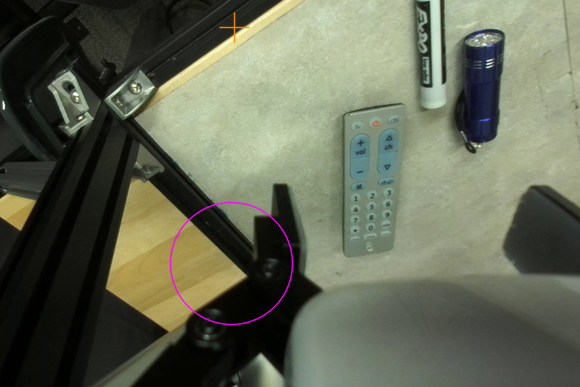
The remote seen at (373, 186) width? 4.8 centimeters
